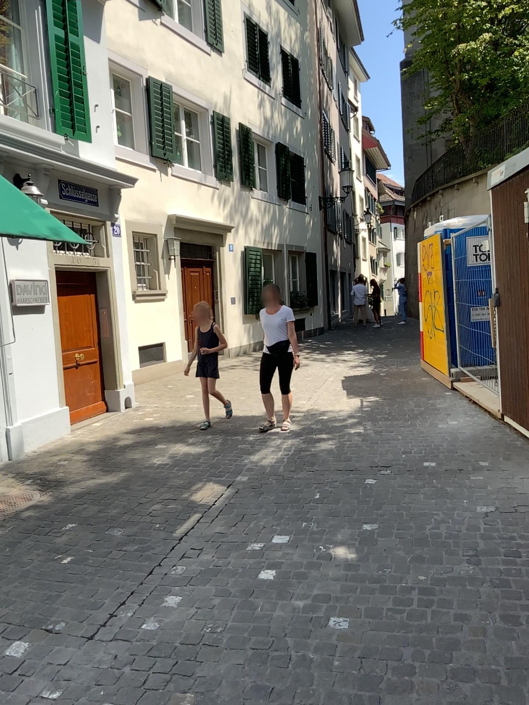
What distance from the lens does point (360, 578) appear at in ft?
10.1

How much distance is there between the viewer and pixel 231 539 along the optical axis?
12.2 ft

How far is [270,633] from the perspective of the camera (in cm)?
267

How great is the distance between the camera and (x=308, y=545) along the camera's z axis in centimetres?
355

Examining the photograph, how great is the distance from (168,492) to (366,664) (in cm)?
253

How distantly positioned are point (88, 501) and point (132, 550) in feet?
3.44

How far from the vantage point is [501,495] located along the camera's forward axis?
401 centimetres

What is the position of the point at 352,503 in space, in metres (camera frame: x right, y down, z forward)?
(0.61, 1.08, 4.14)

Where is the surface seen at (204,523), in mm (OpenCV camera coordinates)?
(-420, 1178, 4008)

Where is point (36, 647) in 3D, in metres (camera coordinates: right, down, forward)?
(-1.06, 1.37, 2.70)

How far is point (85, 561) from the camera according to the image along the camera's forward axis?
3.53 m

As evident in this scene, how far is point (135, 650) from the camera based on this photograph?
8.64 ft

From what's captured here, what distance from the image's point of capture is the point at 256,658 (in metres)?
2.50

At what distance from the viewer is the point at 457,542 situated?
133 inches
